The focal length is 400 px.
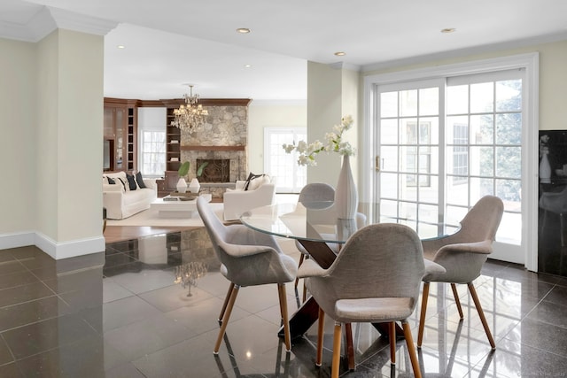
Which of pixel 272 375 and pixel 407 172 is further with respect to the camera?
pixel 407 172

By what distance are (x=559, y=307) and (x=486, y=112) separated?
7.51 feet

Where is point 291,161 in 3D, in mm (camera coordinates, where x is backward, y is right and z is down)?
(-11617, 245, -798)

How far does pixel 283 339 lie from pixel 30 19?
419 cm

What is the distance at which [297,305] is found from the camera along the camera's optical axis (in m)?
3.03

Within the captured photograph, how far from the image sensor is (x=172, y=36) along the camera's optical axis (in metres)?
5.19

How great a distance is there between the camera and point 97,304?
2992mm

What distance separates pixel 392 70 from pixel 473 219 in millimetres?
3050

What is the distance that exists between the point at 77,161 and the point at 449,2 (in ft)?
12.5

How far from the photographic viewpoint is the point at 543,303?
3.15 metres

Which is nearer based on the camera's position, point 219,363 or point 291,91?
point 219,363

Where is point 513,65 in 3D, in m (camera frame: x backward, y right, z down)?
(-4.23, 2.43, -1.30)

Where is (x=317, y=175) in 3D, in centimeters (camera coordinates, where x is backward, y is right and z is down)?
(-571, 49, -19)

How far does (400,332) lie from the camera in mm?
2494

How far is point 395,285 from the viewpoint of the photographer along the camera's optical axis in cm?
179

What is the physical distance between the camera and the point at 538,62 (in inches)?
159

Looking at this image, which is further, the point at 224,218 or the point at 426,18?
the point at 224,218

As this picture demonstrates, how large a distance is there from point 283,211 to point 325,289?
128cm

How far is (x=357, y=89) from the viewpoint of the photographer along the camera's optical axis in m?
5.62

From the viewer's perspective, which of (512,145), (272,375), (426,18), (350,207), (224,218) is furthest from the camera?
(224,218)

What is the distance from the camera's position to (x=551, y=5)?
10.6ft

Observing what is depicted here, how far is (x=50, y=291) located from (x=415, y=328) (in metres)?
2.85

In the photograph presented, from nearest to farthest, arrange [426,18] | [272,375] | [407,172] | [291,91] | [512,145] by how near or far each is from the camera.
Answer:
[272,375] < [426,18] < [512,145] < [407,172] < [291,91]
